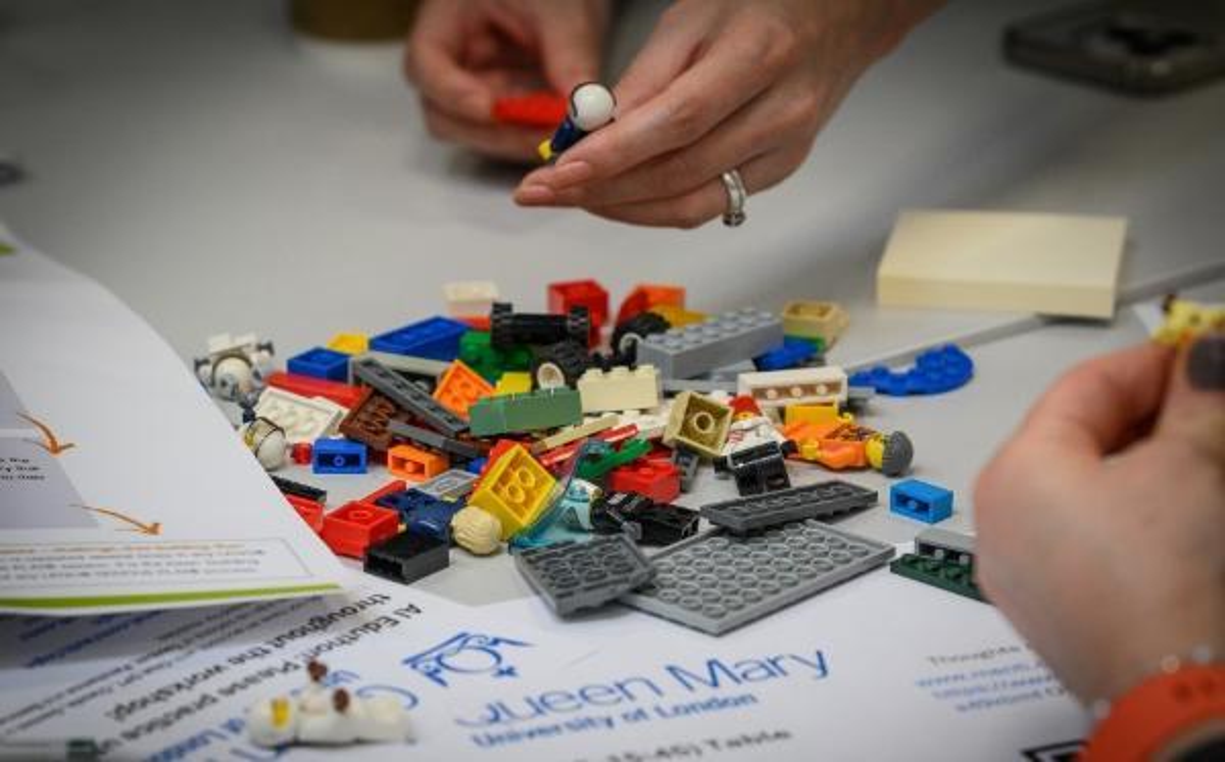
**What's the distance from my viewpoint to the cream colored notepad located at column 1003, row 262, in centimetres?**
86.1

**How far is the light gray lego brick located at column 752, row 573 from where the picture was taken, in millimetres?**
673

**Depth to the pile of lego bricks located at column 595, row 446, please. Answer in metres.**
0.723

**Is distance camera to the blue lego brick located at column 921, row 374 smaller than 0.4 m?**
no

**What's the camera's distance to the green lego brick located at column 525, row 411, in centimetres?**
73.2

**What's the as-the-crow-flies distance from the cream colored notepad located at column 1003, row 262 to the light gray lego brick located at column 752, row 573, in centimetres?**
22.6

